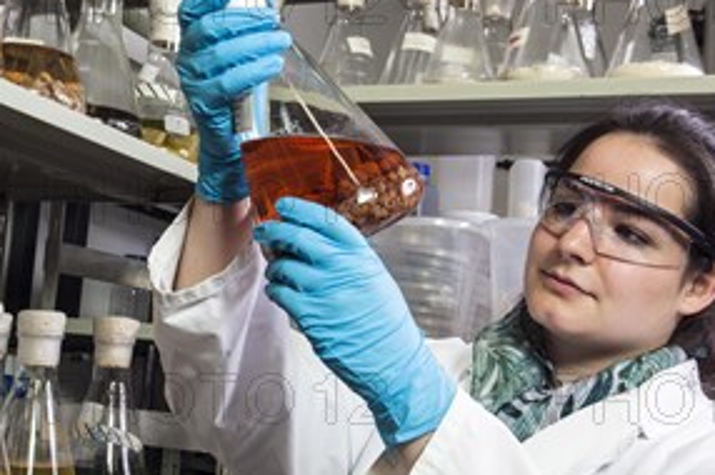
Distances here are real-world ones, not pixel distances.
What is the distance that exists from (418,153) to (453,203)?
0.72 ft

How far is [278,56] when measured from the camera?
31.3 inches

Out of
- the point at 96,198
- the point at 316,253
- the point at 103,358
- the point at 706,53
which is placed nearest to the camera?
the point at 316,253

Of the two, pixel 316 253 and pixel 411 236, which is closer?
pixel 316 253

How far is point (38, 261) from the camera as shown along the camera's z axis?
1623 mm

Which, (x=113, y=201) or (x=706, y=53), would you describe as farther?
(x=706, y=53)

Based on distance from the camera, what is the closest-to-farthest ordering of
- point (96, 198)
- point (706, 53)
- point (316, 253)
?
point (316, 253) → point (96, 198) → point (706, 53)

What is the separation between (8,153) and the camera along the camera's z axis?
1336 millimetres

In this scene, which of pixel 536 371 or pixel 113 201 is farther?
pixel 113 201

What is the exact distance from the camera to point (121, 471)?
1.27 meters

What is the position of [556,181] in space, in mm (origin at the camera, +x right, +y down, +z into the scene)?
(223, -63, 1147)

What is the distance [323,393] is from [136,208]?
31.5 inches

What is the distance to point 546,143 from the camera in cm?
185

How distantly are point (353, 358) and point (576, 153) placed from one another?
1.80 feet

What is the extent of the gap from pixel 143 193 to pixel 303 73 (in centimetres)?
78

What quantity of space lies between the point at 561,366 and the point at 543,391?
0.05 m

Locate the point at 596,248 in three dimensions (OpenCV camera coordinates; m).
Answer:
(0.24, 0.01, 1.03)

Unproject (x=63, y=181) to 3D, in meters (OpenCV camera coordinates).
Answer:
(-0.45, -0.09, 1.50)

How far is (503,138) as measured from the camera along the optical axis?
1843mm

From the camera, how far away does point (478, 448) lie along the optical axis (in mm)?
735

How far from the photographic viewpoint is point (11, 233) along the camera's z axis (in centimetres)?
161

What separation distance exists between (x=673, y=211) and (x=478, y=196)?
73 cm

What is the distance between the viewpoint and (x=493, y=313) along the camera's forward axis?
1704 millimetres
